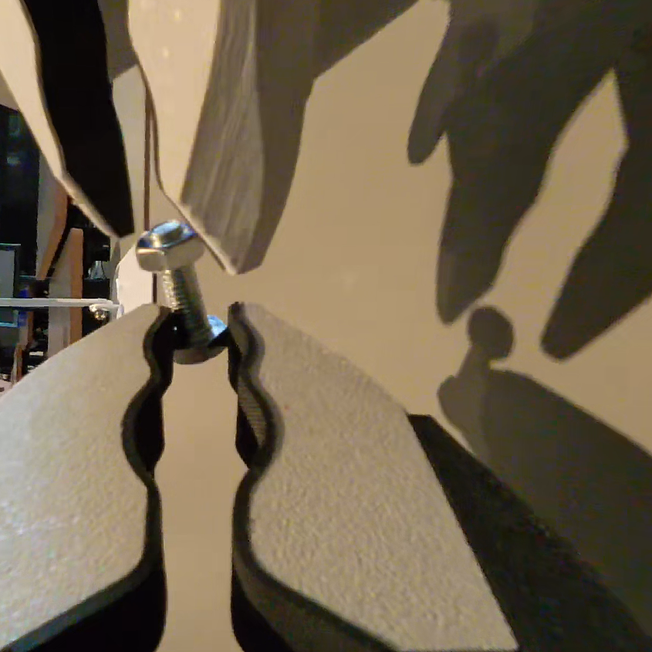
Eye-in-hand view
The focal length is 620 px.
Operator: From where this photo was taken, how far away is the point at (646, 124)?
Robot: approx. 13.1 centimeters
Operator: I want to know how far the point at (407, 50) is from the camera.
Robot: approx. 19.7 centimeters
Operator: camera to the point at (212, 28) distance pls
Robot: approx. 8.2 centimeters
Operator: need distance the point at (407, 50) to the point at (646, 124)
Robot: approx. 8.6 centimeters
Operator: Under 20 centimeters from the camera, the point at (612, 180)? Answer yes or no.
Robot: yes
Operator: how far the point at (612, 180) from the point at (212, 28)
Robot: approx. 8.7 centimeters
